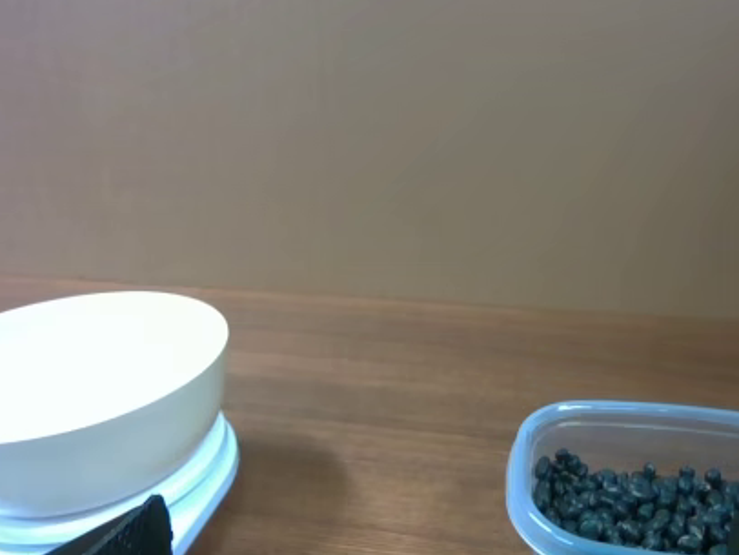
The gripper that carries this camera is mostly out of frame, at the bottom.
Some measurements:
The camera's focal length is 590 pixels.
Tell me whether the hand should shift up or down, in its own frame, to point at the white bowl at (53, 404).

down

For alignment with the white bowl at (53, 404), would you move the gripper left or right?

left

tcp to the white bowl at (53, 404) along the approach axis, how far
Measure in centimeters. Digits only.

24.3

